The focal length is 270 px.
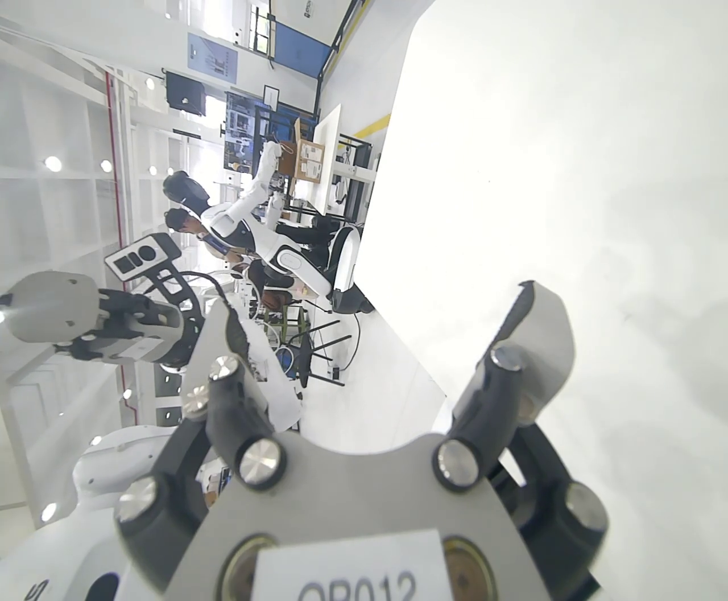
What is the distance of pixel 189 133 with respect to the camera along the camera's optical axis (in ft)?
15.225

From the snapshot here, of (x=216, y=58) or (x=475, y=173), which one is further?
(x=216, y=58)

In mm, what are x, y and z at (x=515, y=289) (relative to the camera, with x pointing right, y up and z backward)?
(153, -2, -269)

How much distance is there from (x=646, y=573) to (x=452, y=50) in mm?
586

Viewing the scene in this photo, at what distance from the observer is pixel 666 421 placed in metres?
0.163

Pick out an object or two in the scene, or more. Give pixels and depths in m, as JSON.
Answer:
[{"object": "tabletop", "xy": [567, 141], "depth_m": 0.230}]

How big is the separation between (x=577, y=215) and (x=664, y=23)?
5.25 inches

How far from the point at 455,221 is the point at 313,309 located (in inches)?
161.47

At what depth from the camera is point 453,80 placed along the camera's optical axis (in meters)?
0.376

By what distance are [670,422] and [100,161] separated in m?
7.095

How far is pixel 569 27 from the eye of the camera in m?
0.232

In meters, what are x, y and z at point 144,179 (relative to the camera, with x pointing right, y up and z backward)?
(-4.383, 2.128, -4.949)

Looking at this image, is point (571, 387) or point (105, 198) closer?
point (571, 387)

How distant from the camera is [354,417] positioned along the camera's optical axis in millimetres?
2801

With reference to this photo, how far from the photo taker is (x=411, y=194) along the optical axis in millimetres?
462

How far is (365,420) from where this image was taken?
8.314 feet

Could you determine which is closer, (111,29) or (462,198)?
(462,198)

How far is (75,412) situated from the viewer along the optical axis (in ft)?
12.576
